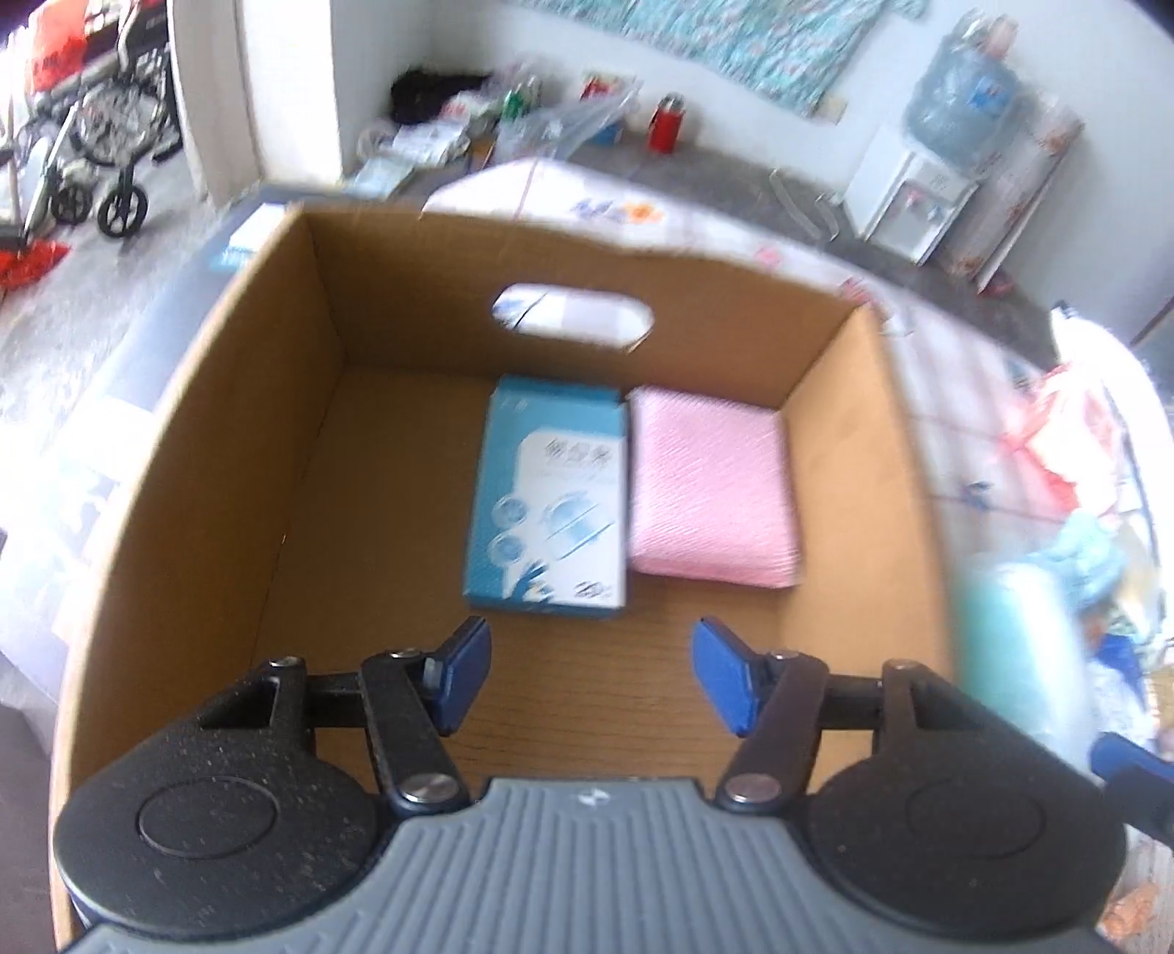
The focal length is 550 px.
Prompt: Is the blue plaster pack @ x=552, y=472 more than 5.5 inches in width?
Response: No.

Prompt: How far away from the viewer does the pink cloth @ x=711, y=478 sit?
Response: Roughly 10.9 inches.

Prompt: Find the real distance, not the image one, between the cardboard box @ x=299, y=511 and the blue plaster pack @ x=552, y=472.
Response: Roughly 5.4 inches.

